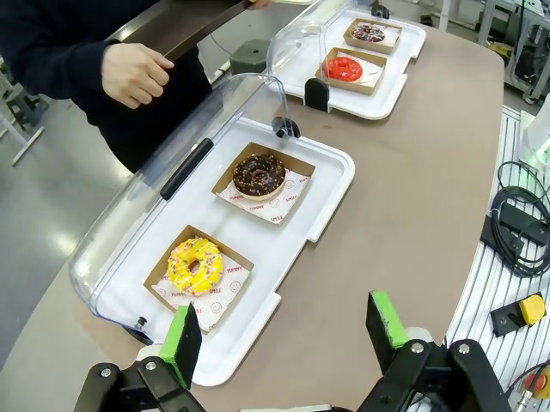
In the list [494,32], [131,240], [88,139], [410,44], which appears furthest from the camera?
[88,139]

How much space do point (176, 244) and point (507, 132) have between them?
36.80 inches

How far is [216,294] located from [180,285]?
6.0cm

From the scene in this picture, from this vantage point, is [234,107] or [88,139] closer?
[234,107]

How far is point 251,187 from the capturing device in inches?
20.84

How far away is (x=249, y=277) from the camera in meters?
0.48

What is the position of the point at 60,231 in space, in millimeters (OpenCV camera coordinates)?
(-1477, 146, 1795)

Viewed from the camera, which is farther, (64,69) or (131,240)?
(64,69)

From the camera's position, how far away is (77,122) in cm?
235.0

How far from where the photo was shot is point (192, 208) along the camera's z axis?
0.56 m

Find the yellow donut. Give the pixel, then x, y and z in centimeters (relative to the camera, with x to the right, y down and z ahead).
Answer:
(196, 267), at (-12.7, 9.3, 49.2)

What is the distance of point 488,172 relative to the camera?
51.6cm

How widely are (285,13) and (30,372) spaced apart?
3.54 m

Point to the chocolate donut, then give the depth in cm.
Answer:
(259, 173), 54.1 cm

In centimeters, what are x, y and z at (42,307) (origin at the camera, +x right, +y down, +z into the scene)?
(-142.5, 60.0, 146.8)

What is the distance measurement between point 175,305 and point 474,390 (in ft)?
1.53

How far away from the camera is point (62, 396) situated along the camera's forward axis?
1189 mm

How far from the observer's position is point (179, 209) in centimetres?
56.8

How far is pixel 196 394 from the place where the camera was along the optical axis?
0.41 m
